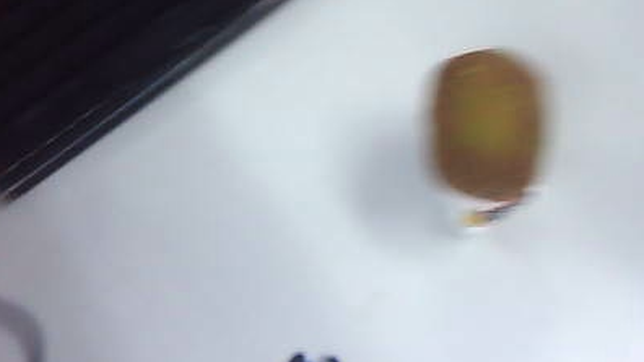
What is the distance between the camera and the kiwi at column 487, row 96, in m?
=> 0.318 metres
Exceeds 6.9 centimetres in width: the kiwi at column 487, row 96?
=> No
